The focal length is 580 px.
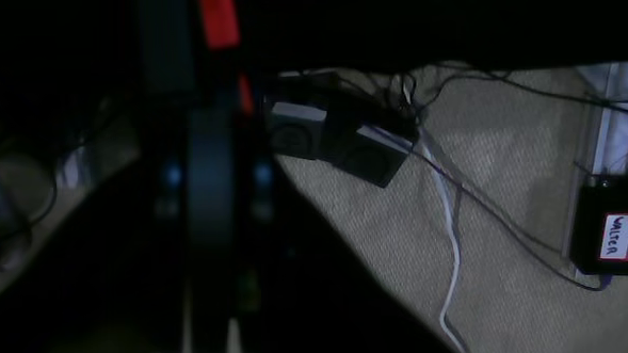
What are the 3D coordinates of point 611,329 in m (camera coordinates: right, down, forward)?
(0.506, 0.266, 1.125)

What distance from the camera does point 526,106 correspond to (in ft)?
3.21

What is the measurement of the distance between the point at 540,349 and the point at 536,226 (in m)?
0.25

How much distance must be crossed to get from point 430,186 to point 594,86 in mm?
272

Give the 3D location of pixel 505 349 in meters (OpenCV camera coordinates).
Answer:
(0.340, 0.316, 1.145)

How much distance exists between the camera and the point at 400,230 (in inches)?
41.59

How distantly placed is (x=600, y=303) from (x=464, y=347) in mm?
237

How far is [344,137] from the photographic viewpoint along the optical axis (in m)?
0.93

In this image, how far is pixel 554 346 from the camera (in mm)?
1140

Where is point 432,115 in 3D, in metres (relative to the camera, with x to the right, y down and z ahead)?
(0.182, -0.098, 0.984)

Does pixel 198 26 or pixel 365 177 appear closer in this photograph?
pixel 198 26

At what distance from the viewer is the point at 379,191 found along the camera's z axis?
3.377 ft

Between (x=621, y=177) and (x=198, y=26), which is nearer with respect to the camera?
(x=198, y=26)

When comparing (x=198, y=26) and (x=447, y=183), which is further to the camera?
(x=447, y=183)

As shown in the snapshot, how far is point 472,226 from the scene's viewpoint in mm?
1055

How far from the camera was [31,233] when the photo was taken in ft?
3.13

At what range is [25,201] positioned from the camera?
93.3cm

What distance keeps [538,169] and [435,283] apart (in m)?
0.26

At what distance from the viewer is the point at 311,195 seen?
1033mm

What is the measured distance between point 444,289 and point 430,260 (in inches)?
2.53

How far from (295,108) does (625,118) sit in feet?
1.53
